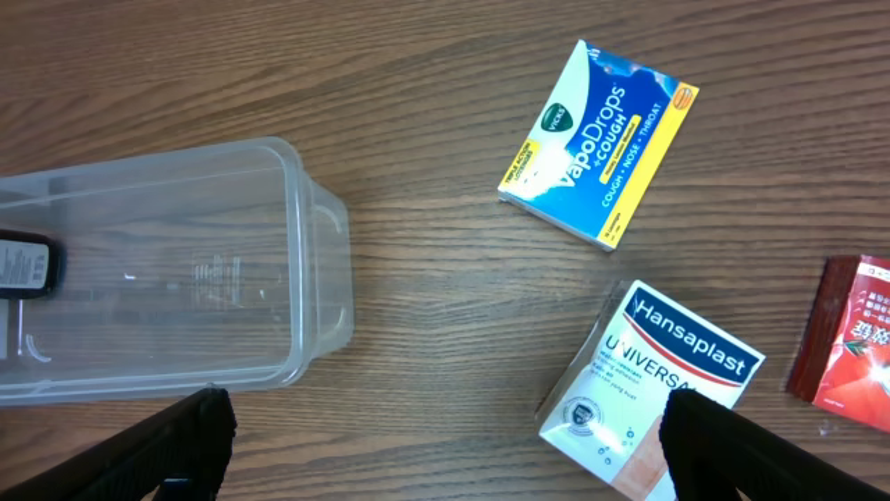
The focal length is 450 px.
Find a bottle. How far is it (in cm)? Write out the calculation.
Position in the image: (29, 251)
Edge pixels: (30, 234), (30, 298)
Apparent size = 298 - 234 = 64 px
Real size: about 5.1 cm
Depth = focal length * real size / apparent size = 450 * 5.1 / 64 = 35.9 cm
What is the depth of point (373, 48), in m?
0.348
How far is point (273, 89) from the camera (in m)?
0.361
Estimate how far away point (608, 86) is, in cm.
28.1
